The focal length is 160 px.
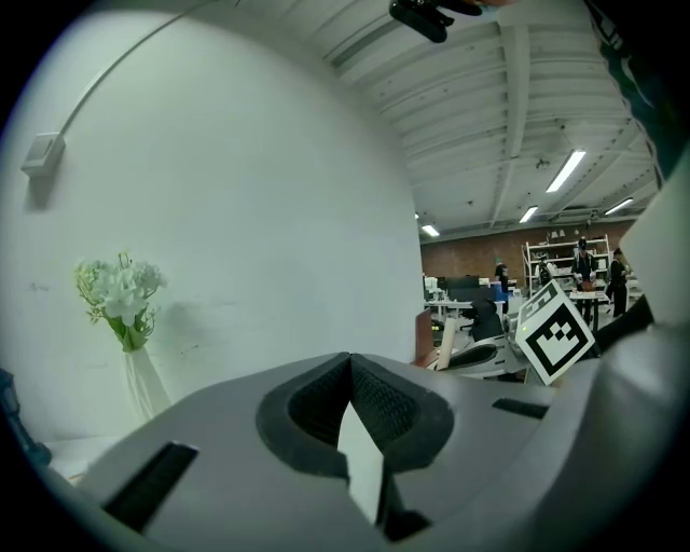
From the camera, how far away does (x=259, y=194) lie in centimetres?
37.7

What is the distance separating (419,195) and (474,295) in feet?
7.221

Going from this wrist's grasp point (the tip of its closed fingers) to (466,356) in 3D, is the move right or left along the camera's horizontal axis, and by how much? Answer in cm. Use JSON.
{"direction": "right", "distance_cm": 16.9}

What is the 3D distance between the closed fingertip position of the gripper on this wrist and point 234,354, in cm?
35.6

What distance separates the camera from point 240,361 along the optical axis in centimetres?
31.3

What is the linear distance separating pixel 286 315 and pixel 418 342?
113.3 cm

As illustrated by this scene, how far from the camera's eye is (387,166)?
3.435 ft

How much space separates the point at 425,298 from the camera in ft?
10.445

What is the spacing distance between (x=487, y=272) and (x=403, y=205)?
4730 millimetres

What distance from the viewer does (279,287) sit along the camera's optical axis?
0.413 metres

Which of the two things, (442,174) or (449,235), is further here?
(449,235)

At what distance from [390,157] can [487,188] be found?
2792 millimetres

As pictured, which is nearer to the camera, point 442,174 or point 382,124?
point 382,124

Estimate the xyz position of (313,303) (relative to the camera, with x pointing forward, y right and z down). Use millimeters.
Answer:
(492, -109, 93)

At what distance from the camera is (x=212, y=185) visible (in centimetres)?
28.7

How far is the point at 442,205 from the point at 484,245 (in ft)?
7.684

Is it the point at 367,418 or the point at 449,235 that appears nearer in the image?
the point at 367,418

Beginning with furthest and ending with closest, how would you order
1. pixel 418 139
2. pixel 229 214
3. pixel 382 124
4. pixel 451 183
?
pixel 451 183 → pixel 418 139 → pixel 382 124 → pixel 229 214

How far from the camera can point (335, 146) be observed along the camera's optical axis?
628mm

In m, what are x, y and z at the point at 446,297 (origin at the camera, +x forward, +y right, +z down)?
(3.070, 2.037, 0.489)

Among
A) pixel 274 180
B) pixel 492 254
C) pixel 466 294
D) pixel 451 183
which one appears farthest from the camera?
pixel 492 254

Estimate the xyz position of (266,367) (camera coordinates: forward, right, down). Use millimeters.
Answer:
(357, -207, 239)

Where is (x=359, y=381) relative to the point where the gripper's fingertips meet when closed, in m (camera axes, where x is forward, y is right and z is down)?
(-0.019, -0.001, 0.014)

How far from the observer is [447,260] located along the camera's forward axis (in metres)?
4.616

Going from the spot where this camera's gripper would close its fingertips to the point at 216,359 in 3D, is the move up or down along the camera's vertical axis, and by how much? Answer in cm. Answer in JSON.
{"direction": "down", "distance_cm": 13.4}

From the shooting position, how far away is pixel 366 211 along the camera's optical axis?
0.764 m

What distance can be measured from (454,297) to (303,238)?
3.304 metres
